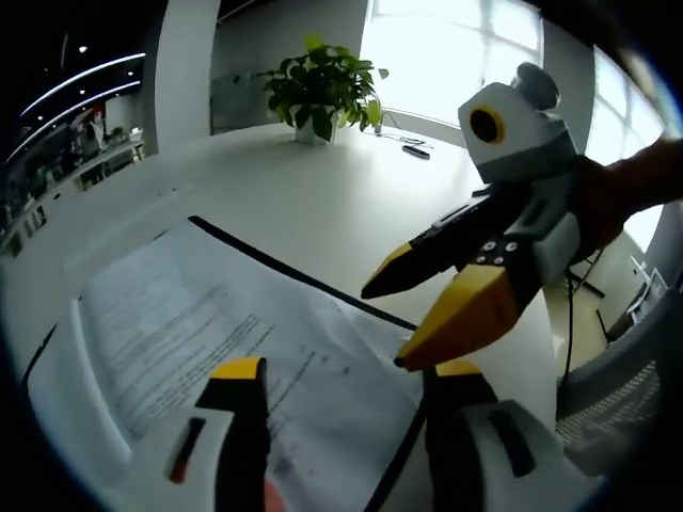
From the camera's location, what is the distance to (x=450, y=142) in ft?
5.73

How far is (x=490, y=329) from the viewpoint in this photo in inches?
2.51

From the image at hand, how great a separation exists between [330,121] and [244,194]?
0.36 m

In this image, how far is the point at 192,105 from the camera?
67.00 inches

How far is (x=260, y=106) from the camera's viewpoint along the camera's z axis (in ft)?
7.41

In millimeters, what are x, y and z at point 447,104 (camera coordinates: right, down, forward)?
(976, -1435, 1609)

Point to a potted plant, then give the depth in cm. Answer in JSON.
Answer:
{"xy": [326, 90], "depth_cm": 47.7}

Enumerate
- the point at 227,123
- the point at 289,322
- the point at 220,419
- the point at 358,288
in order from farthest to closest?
the point at 227,123, the point at 358,288, the point at 289,322, the point at 220,419

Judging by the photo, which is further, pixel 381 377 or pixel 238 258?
pixel 238 258

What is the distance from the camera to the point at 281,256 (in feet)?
0.69

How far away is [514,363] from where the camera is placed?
0.13 metres

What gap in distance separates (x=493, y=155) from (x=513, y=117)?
0.03 metres

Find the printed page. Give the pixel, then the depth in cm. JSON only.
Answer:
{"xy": [215, 332], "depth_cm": 12.7}

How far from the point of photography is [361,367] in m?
0.12

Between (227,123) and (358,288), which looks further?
(227,123)

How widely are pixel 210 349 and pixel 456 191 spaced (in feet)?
1.63

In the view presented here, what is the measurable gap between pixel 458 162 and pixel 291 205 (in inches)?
29.33

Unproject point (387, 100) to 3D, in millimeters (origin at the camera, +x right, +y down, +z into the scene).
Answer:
(434, -1546, 1833)

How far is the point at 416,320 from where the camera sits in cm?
16.5
